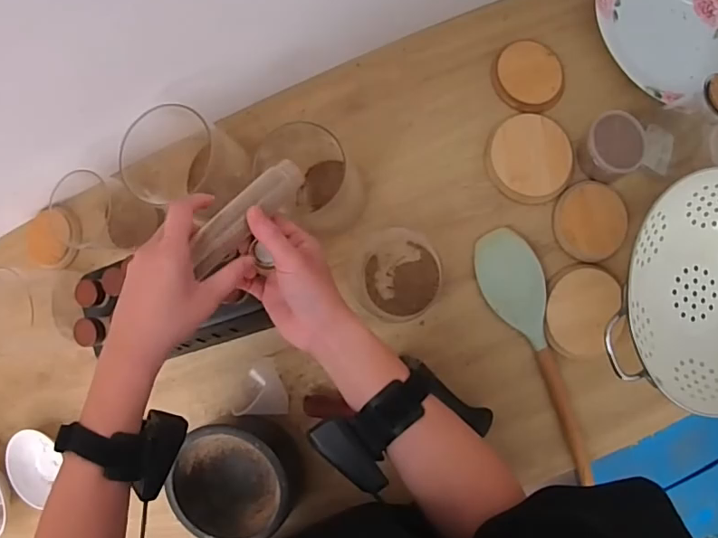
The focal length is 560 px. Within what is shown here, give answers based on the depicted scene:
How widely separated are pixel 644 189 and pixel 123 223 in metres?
0.620

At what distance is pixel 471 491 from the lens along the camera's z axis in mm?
366

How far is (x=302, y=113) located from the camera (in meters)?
0.623

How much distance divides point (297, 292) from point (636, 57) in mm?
493

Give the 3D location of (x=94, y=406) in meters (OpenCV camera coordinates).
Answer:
(-0.179, 0.097, 0.344)

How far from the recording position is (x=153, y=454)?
374 millimetres

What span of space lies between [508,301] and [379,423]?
0.230 metres

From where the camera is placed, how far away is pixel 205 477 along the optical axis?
56.2 cm

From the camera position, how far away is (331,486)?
0.558 metres

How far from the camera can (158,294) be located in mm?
364

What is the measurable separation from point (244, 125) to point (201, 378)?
0.304 metres

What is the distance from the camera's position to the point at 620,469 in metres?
0.973

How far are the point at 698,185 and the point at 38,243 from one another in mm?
782

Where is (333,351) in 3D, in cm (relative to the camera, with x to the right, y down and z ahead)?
(-1.8, 6.2, 41.7)

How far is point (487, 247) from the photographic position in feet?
1.898

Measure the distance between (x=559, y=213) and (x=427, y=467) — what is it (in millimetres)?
322

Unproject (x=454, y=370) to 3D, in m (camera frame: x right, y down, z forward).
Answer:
(0.105, 0.108, 0.586)

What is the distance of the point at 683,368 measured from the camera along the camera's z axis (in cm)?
49.4
